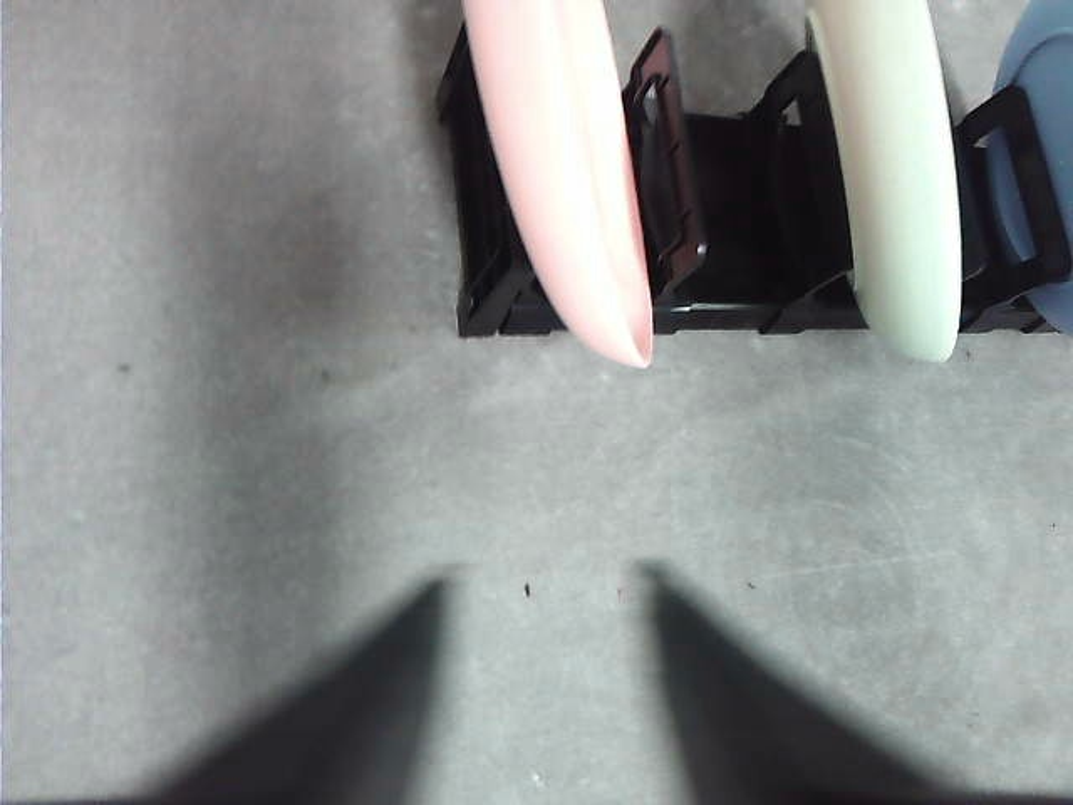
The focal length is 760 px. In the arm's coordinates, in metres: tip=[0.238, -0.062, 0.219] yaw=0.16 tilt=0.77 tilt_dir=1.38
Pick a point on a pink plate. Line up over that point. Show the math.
Pink plate: at (562, 168)
Spot straight below the gripper: (393, 643)
Error right in the picture ≈ 0.024 m
Error up in the picture ≈ 0.130 m
Picture right, in the arm's axes = (cos(yaw), sin(yaw)) = (cos(0.16), sin(0.16)) = (0.987, 0.159)
Picture up, in the arm's axes = (-sin(yaw), cos(yaw)) = (-0.159, 0.987)
Move = error right × picture right + error up × picture up = 0.024 × (0.987, 0.159) + 0.130 × (-0.159, 0.987) = (0.003, 0.132) m
Goal = tip + move = (0.238, -0.062) + (0.003, 0.132) = (0.241, 0.070) m
Distance to move = √(0.003² + 0.132²) = 0.132 m
Lined up before the move (within 0.02 m)? 0.132 ≥ 0.02, so no
